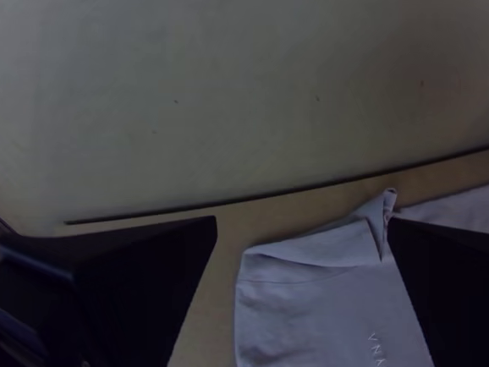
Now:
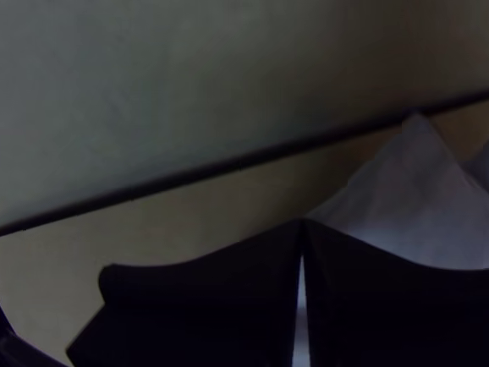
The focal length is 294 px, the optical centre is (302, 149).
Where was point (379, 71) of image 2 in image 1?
[330, 155]
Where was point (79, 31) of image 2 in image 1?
[214, 131]
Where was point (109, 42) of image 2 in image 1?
[225, 137]
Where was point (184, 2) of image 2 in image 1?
[255, 128]
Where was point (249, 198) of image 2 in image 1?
[268, 208]
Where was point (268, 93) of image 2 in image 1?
[281, 163]
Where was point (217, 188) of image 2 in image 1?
[253, 203]
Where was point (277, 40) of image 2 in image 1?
[286, 143]
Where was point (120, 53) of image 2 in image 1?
[227, 141]
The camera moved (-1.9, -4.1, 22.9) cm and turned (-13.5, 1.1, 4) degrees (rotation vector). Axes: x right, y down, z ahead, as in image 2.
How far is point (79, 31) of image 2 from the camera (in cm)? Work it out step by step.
Same point in image 1: (214, 131)
Lens distortion: too large to triangulate
Depth ≈ 8.8 cm
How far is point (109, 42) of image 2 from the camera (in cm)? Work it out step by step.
Same point in image 1: (225, 137)
Lens distortion: too large to triangulate
Depth ≈ 10.0 cm
